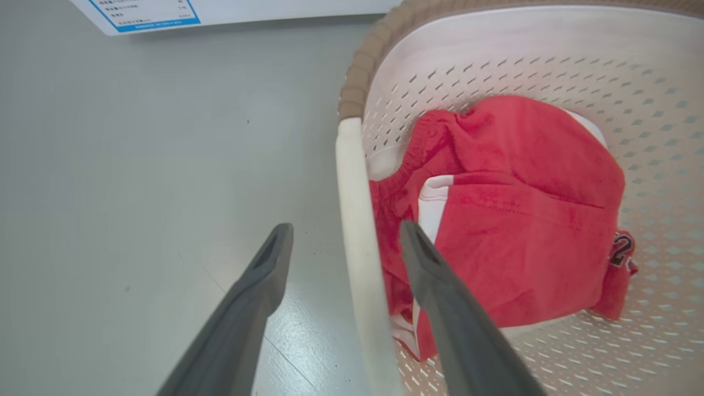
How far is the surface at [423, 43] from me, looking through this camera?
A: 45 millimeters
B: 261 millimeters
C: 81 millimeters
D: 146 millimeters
D
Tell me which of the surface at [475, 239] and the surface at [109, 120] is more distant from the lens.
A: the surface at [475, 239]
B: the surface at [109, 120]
B
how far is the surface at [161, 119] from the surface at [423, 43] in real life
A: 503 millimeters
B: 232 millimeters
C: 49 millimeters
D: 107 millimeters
B
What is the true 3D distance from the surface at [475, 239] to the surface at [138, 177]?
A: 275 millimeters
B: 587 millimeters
A
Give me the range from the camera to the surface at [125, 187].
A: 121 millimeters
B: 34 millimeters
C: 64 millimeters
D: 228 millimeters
D
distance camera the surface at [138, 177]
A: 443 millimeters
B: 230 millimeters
B
